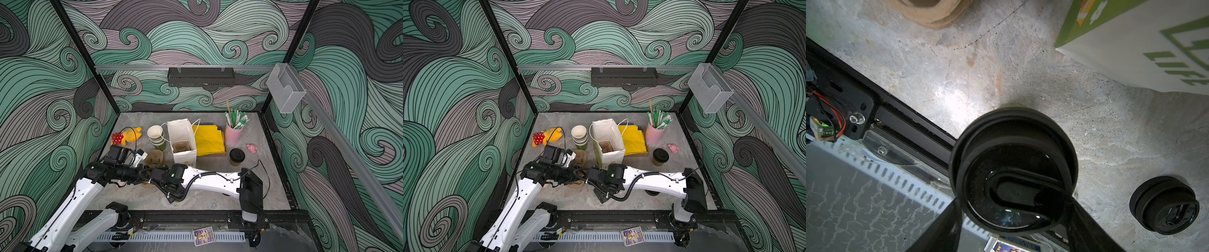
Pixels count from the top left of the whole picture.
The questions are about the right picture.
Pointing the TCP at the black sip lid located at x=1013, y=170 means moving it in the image up.
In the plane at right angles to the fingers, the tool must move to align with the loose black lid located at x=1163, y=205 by 0.221 m right and 0.105 m down.
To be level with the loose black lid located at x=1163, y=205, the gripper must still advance 0.071 m.
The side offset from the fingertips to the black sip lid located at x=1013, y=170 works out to 0.001 m right.
